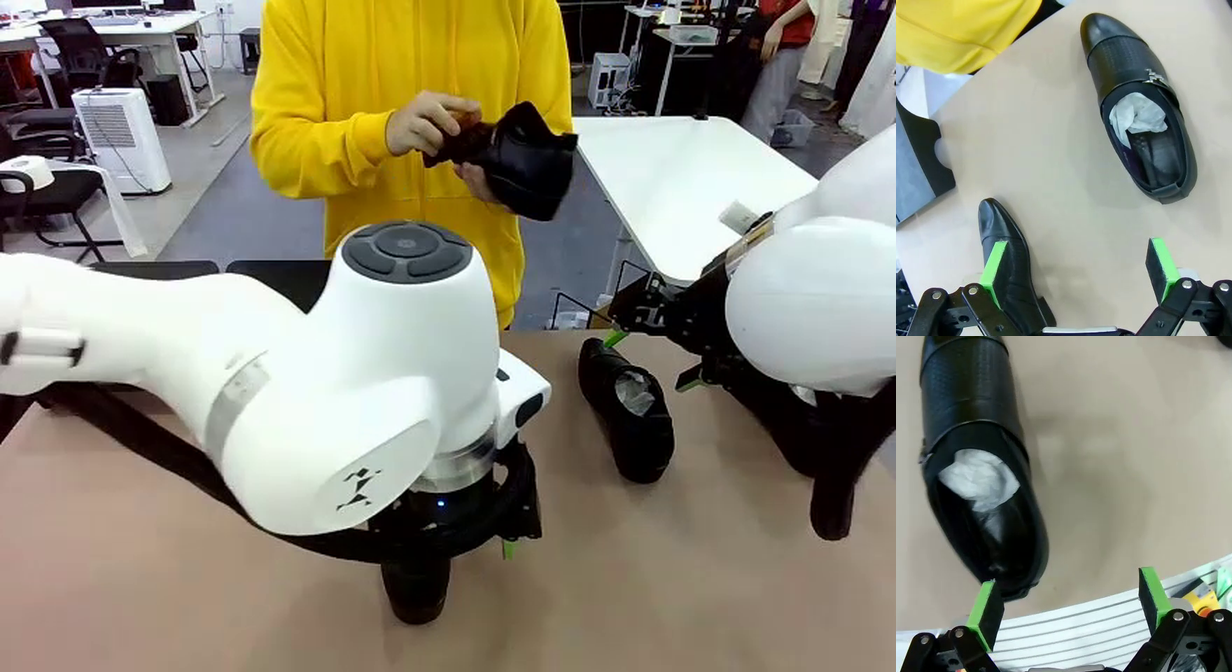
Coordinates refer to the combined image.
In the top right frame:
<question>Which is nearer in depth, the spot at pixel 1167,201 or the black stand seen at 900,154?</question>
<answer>the spot at pixel 1167,201</answer>
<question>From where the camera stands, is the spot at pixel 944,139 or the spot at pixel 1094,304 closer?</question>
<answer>the spot at pixel 1094,304</answer>
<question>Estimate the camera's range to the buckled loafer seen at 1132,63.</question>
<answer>25.8 cm</answer>
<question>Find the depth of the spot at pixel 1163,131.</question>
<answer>27.6 cm</answer>
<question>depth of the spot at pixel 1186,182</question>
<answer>22.7 cm</answer>
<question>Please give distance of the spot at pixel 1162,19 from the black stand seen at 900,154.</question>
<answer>55.1 cm</answer>
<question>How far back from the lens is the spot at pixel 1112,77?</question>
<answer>26.0 cm</answer>
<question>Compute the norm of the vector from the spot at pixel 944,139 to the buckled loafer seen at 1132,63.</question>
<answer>43.9 cm</answer>
